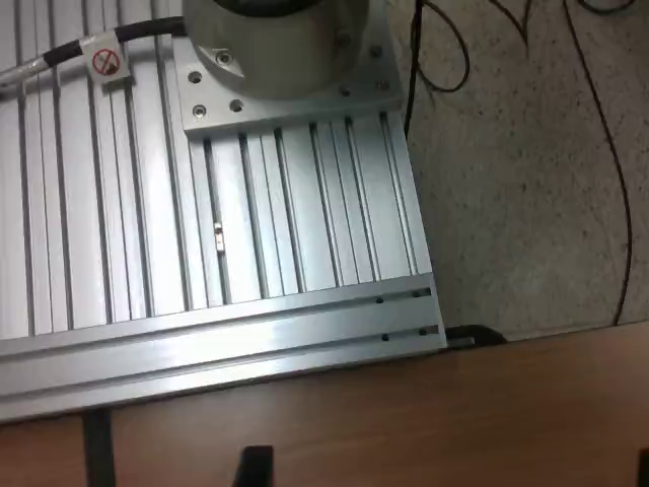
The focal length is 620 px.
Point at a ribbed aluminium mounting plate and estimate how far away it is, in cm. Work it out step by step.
Pixel: (132, 301)
Edges: (167, 36), (223, 384)
Span in pixels = sqrt((223 - 167)^2 + (384 - 36)^2) = 352 px
Physical span: about 29.9 cm
Depth = focal length * physical span / span in pixels = 620 * 29.9 / 352 = 52.7 cm
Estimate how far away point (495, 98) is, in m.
1.38
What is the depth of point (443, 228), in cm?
131.2
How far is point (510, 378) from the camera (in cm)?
53.0
